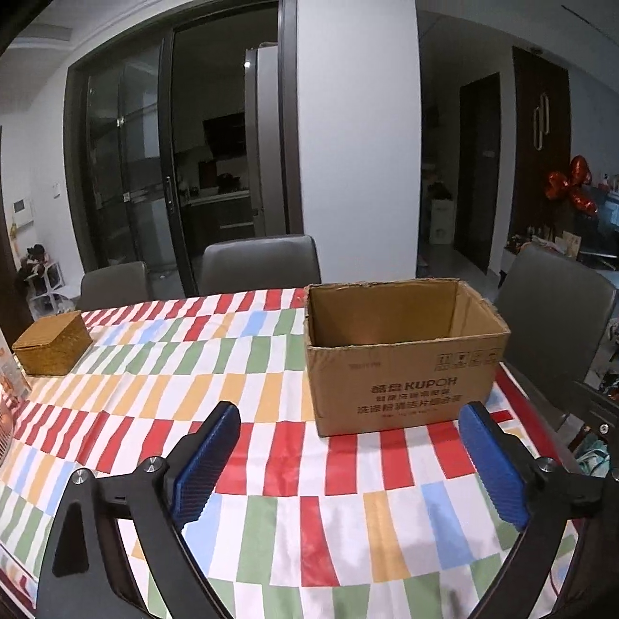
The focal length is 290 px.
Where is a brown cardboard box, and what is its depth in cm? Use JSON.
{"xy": [396, 353], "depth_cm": 29.2}
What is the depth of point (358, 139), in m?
1.20
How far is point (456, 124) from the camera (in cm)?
280.3
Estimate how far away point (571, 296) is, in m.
0.61
